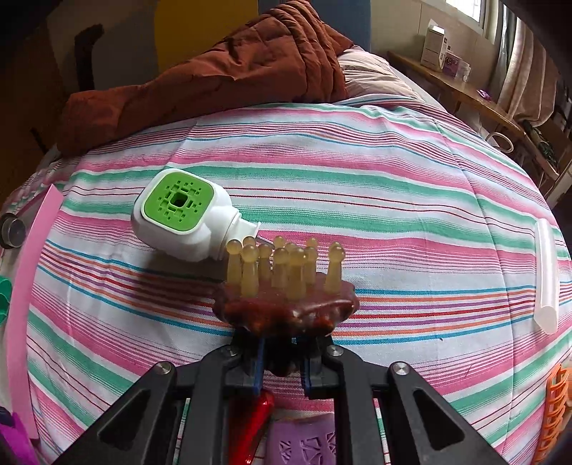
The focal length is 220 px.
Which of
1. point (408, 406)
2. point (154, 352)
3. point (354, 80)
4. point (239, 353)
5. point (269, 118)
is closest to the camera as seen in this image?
point (408, 406)

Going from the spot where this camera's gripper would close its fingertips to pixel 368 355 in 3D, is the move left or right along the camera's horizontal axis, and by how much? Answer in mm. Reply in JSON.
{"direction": "right", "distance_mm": 47}

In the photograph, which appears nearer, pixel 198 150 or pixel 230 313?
pixel 230 313

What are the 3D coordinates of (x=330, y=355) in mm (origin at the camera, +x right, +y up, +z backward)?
(19, -40, -75)

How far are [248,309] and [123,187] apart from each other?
0.195 metres

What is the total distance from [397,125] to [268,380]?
0.288 m

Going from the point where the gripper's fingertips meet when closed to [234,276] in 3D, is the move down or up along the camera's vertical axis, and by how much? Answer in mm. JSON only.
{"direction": "up", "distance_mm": 25}

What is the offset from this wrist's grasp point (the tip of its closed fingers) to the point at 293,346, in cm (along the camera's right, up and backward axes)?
(0.4, -0.6, 4.0)

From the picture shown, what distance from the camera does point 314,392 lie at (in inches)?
2.54

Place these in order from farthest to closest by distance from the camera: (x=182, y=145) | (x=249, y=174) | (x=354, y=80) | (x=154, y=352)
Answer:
(x=354, y=80) → (x=182, y=145) → (x=249, y=174) → (x=154, y=352)

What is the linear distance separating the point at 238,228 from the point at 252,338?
6.1cm

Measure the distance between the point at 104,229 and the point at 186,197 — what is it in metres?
0.112

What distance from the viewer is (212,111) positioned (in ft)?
0.743

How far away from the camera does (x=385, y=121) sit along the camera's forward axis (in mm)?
212

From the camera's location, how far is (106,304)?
11.7cm

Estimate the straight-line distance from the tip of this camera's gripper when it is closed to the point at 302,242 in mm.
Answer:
44

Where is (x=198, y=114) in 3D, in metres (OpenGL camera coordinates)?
(-0.104, 0.171, -0.225)

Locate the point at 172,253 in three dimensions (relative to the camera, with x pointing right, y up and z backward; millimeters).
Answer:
(-60, -2, -111)

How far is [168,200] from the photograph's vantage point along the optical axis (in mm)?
107

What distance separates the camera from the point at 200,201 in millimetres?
112

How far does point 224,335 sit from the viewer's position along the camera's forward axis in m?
0.113

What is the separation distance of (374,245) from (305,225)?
1.92 inches

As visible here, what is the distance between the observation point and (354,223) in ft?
0.480

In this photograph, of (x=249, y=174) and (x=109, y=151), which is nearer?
(x=249, y=174)

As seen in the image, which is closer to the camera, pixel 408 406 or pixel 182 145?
pixel 408 406

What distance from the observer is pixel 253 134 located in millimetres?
200
